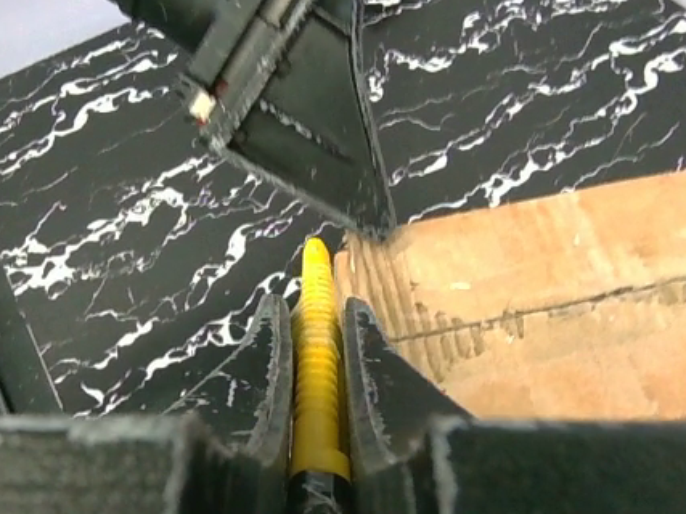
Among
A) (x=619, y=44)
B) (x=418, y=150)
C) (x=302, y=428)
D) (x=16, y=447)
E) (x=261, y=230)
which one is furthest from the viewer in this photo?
(x=619, y=44)

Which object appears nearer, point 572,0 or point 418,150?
point 418,150

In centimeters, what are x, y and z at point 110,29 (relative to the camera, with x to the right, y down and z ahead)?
(-25.3, -24.7, 66.6)

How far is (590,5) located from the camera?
0.655 m

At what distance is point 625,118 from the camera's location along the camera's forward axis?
57.9 centimetres

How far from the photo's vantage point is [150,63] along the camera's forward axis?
63.7 cm

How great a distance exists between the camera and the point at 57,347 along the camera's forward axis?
0.486 metres

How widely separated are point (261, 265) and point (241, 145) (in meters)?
0.288

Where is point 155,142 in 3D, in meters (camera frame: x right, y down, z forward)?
(-0.177, -0.108, 0.585)

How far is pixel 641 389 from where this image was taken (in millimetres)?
235

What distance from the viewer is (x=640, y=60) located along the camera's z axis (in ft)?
2.015

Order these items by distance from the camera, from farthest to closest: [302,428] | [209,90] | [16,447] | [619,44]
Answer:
[619,44] > [209,90] > [302,428] > [16,447]

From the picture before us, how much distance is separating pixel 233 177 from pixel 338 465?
1.587 feet

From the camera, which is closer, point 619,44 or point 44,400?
point 44,400

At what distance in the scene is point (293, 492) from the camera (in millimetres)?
93

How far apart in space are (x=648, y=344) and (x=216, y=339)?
1.065 ft

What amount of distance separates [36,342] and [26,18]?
14.64 inches

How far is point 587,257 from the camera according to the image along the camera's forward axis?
0.866ft

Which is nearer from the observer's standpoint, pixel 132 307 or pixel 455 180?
pixel 132 307

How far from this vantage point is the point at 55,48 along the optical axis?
669mm

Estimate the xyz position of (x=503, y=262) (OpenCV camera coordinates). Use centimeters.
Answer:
(6.7, 0.2, 26.4)

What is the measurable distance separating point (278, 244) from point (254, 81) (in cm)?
31.1

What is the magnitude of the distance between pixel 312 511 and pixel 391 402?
21 mm
